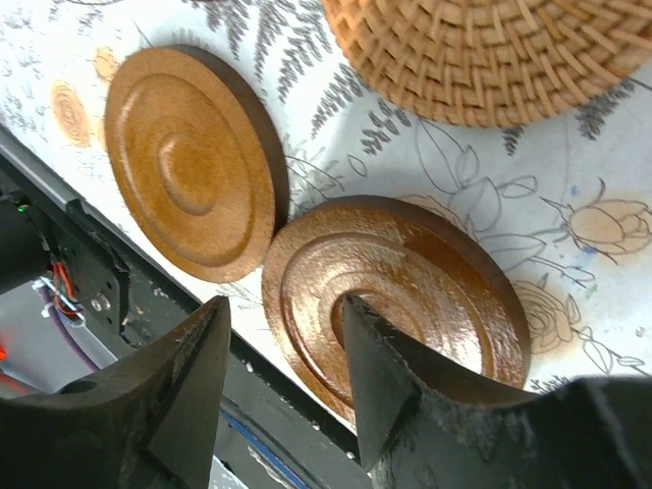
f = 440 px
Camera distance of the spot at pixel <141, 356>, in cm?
9.0 cm
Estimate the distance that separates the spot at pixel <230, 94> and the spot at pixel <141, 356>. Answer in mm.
108 mm
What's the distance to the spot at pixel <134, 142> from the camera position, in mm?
209 mm
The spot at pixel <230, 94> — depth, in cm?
16.2 cm
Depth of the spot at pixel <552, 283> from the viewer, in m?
0.139 m
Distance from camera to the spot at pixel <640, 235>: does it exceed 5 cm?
Yes
